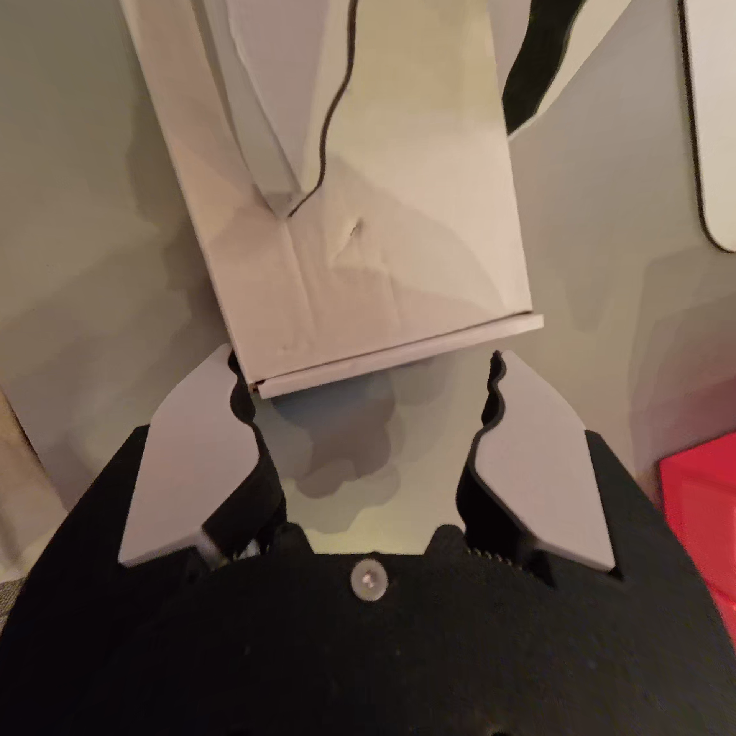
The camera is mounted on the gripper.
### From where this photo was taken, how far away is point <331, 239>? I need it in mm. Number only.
99

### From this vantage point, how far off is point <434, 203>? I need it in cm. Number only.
10.3

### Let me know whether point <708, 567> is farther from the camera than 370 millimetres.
no

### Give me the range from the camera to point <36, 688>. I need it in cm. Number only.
4.1

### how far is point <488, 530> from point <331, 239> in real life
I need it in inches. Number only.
3.6

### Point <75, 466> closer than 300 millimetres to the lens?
yes

